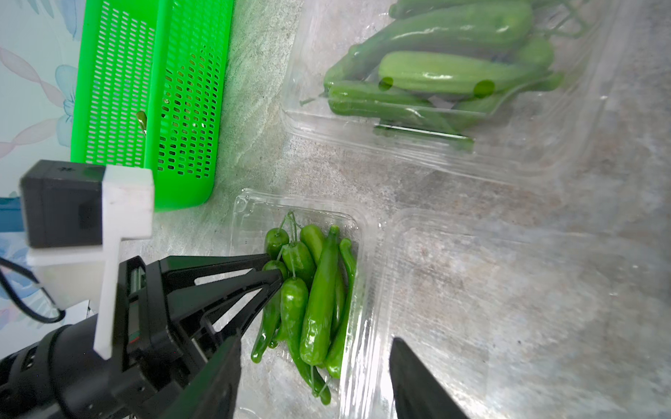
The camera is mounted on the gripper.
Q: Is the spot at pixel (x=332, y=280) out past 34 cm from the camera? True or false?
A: false
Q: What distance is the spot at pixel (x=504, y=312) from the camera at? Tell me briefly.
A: The camera is 16.6 cm from the spot at pixel (x=504, y=312).
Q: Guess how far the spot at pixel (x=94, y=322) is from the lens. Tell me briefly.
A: The camera is 13.9 cm from the spot at pixel (x=94, y=322).
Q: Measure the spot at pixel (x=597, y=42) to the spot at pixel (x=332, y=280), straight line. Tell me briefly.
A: About 21.5 cm.
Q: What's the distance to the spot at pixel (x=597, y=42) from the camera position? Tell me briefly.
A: The spot at pixel (x=597, y=42) sits about 15.4 cm away.
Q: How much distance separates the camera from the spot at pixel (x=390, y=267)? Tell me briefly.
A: 20.2 cm or so.
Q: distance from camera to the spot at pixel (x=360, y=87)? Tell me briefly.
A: Roughly 17.8 cm.
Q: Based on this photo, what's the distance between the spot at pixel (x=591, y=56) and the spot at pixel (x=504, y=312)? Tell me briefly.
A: Roughly 15.2 cm in a straight line.
